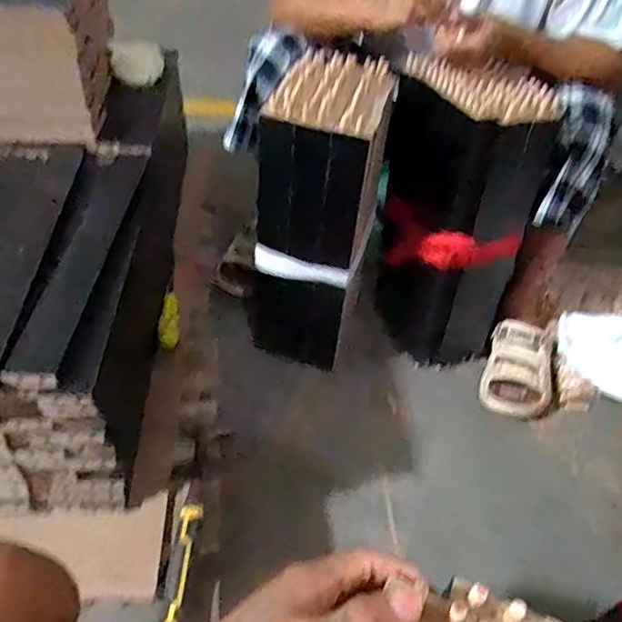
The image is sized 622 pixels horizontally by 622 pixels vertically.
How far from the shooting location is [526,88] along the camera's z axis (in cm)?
83.3

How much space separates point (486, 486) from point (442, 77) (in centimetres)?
62.4

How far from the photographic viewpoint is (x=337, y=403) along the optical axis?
1.022 metres

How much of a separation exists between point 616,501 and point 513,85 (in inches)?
26.10

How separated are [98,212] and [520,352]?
74.4cm

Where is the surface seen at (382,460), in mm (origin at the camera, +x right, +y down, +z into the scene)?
(122, 255, 977)

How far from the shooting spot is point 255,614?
0.905 feet

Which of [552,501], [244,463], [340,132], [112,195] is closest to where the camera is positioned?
[340,132]

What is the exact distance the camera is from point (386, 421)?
39.36 inches

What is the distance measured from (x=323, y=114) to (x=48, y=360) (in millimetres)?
444

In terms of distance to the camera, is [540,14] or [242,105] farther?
[242,105]

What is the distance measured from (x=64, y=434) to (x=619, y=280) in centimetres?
109.3

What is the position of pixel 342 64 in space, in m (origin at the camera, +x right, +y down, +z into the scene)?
(0.048, -0.376, 0.875)

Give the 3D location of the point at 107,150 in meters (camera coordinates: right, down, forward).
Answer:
(-0.325, -0.257, 0.918)

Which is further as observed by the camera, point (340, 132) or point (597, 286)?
point (597, 286)

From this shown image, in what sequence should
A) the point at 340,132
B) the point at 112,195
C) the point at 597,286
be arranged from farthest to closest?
the point at 597,286
the point at 112,195
the point at 340,132

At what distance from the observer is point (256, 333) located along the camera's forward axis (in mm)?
1075

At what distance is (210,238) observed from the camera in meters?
1.176

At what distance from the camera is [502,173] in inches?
33.08

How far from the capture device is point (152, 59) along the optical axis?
1096 mm

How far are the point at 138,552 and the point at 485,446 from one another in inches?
23.25

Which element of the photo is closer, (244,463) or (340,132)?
(340,132)

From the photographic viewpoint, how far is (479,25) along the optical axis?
785mm
